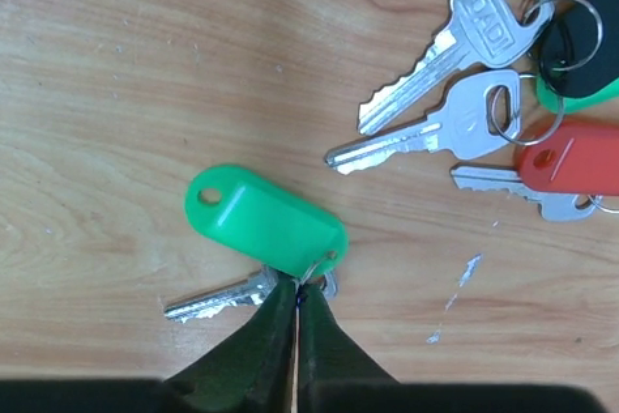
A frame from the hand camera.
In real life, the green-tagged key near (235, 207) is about 4.8 centimetres long.
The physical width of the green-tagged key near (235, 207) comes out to 2.1 centimetres.
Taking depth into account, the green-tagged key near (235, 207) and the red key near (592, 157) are 10.0 centimetres apart.
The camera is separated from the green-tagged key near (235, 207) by 13.3 centimetres.
